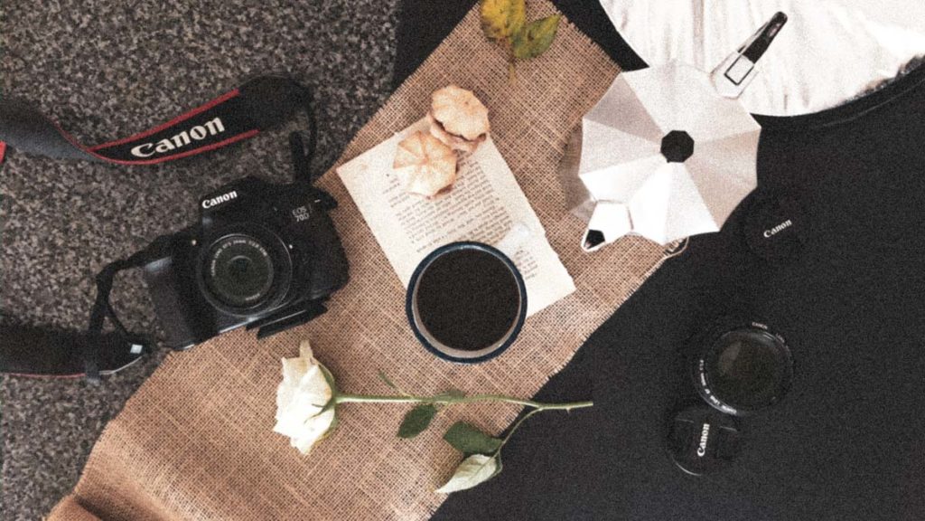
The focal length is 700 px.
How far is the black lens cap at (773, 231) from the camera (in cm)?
58.1
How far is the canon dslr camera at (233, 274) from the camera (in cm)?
52.8
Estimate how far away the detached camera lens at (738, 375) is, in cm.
56.2
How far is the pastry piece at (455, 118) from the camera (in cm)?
54.5
